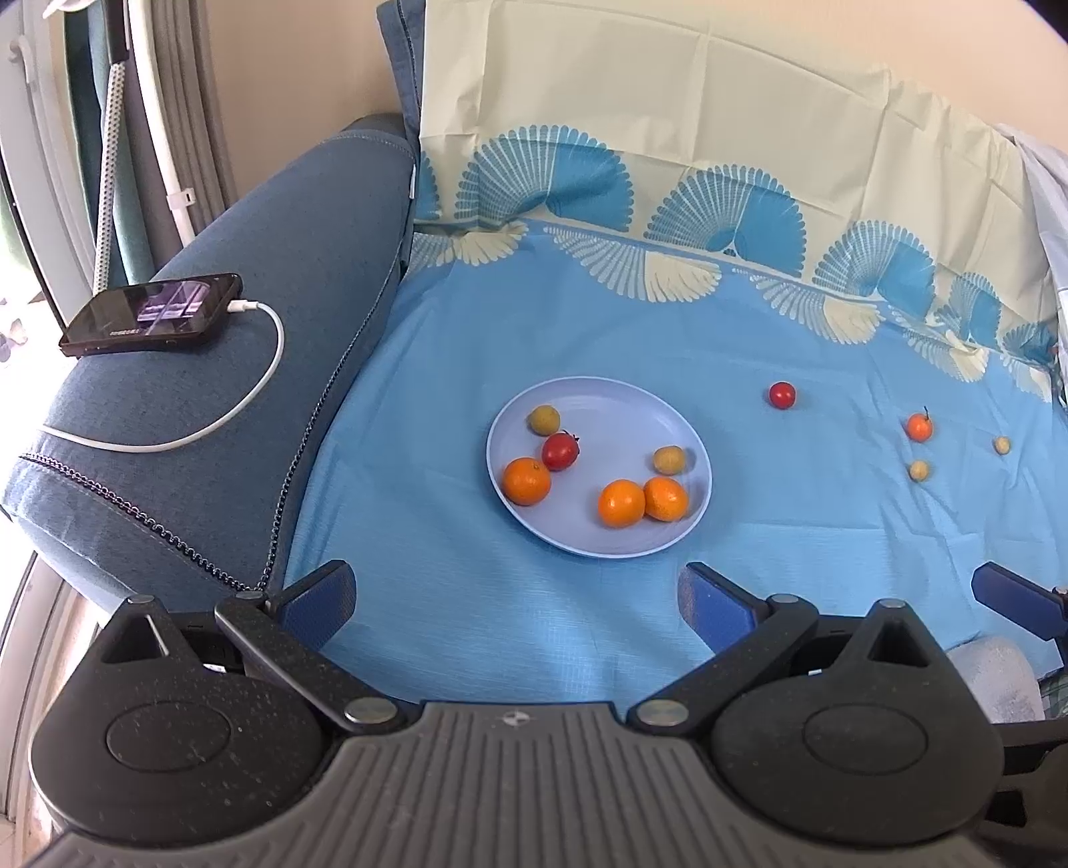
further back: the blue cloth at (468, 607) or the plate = the plate
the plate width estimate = 7.7 inches
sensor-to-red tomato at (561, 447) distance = 16.4 inches
